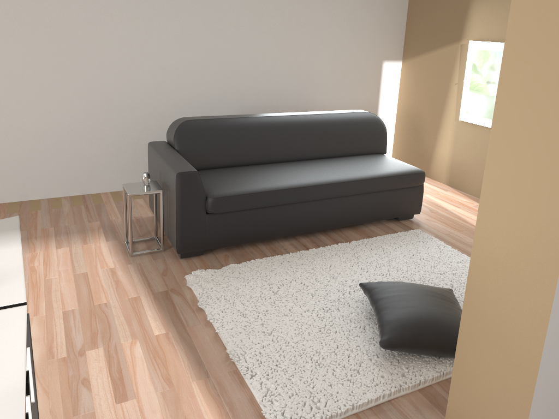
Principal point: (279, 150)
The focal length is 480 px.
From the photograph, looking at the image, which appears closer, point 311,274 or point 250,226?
point 311,274

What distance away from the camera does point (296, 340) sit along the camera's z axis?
250 cm

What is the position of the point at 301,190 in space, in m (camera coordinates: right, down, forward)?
(0.16, 0.30, 3.61)

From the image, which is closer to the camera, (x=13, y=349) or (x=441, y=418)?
(x=13, y=349)

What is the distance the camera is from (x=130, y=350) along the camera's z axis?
2.42 m

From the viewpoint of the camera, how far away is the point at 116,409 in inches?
80.9

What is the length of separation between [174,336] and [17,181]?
99.9 inches

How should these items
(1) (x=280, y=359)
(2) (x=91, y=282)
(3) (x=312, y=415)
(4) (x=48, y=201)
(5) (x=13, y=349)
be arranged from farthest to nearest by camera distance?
(4) (x=48, y=201)
(2) (x=91, y=282)
(1) (x=280, y=359)
(3) (x=312, y=415)
(5) (x=13, y=349)

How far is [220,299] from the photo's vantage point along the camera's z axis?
2.84 metres

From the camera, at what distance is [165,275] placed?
316 centimetres

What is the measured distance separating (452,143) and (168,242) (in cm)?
321

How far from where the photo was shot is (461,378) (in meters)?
1.44

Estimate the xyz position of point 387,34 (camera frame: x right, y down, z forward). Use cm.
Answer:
(126, -136, 562)

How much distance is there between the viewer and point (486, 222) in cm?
132

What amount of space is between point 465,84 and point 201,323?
365 centimetres

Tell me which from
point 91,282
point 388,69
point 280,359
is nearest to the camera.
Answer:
point 280,359

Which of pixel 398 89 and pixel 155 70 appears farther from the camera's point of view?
pixel 398 89

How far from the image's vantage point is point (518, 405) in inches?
49.8

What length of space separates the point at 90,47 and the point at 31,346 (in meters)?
3.21

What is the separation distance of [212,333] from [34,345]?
2.91 ft

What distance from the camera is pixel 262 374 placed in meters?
2.25

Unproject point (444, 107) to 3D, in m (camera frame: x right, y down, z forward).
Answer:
(1.81, -0.46, 5.25)

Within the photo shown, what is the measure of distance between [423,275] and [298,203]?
3.38ft
